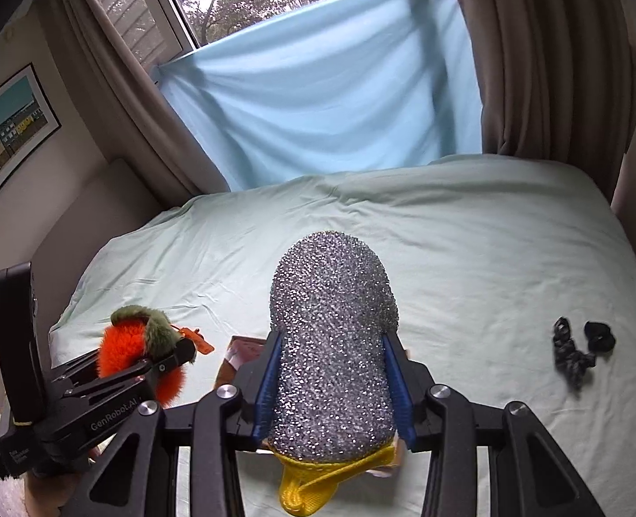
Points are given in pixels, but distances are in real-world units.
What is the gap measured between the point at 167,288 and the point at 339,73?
0.944 meters

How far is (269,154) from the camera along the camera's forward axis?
1.132 meters

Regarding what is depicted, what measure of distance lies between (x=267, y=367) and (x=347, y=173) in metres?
0.780

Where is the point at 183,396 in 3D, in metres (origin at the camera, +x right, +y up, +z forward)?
(-0.321, -0.317, 0.522)

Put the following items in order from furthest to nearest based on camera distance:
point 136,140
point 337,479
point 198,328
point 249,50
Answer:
point 136,140
point 249,50
point 198,328
point 337,479

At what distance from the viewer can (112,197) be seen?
3.320 ft

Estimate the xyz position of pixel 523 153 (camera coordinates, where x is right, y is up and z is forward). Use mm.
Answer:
(596, 320, 583)

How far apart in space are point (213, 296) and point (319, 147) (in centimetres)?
71.2

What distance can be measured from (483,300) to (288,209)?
0.612 m

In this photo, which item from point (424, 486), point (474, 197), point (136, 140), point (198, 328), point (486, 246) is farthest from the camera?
point (136, 140)

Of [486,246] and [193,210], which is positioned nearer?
[486,246]

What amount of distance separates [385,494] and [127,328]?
401 mm

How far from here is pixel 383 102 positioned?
2.724 ft

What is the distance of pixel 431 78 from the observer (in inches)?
27.88

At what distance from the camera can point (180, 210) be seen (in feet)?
3.606

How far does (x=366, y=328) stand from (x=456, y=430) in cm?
5.8

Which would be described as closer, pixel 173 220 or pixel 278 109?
pixel 278 109

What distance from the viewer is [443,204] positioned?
2.016ft

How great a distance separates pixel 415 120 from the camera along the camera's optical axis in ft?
2.775

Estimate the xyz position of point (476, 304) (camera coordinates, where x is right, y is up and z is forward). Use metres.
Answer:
(0.290, -0.083, 0.433)

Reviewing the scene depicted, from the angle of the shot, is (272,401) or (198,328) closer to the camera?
(272,401)

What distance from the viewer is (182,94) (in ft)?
3.141

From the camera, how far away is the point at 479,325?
0.408m
